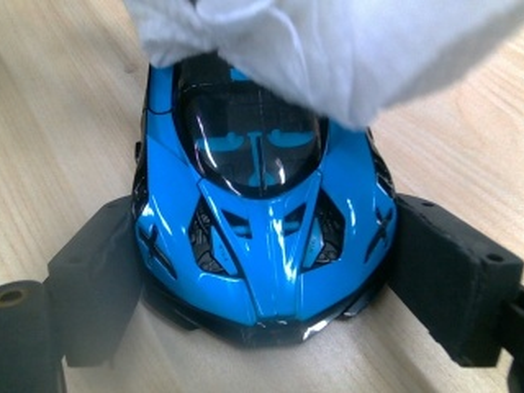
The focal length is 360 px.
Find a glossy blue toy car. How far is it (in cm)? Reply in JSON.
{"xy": [264, 207], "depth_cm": 7.7}
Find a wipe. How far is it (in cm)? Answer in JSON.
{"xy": [347, 56], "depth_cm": 7.1}
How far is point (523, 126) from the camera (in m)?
0.13
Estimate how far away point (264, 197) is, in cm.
7.8
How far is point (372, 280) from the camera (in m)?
0.08
